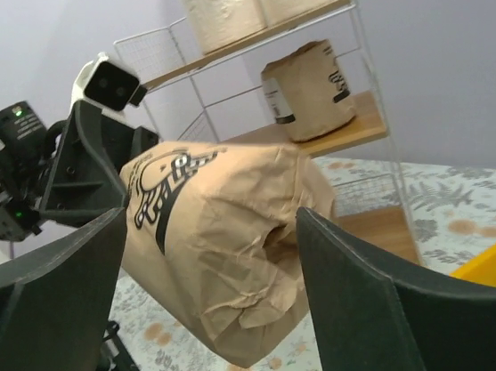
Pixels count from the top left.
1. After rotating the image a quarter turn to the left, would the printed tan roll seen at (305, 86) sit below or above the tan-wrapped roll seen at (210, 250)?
above
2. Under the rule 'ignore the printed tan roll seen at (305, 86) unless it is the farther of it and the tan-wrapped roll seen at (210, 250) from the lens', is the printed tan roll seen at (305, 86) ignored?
no
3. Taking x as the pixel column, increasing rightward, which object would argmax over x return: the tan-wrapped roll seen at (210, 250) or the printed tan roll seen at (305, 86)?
the printed tan roll
